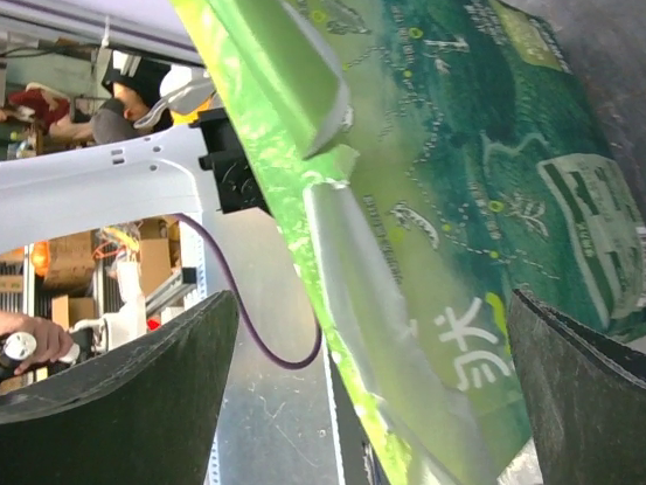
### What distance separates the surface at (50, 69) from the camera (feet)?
17

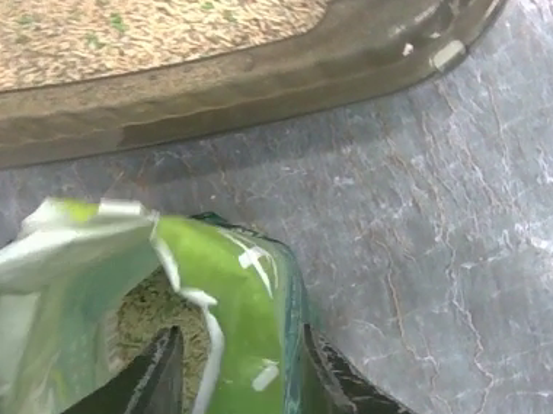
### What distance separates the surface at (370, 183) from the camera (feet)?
1

